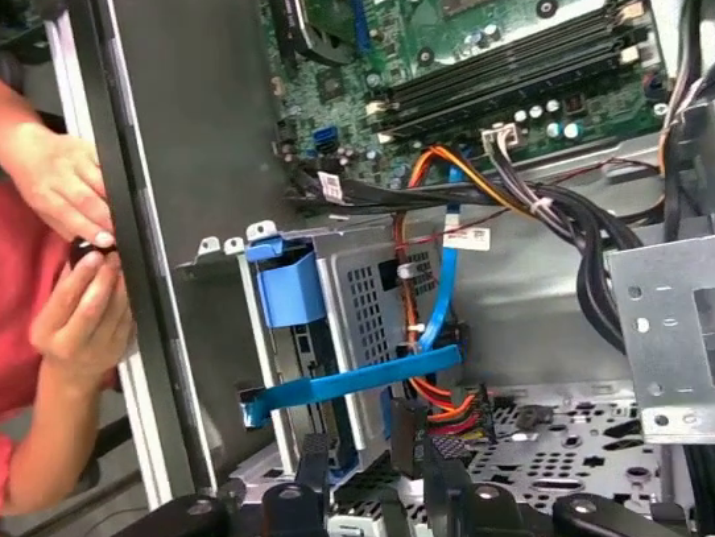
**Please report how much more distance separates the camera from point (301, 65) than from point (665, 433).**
about 0.217m

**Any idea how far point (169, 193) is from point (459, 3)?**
about 0.209m

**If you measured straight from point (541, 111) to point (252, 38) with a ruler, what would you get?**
about 0.218m

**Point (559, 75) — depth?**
about 0.269m

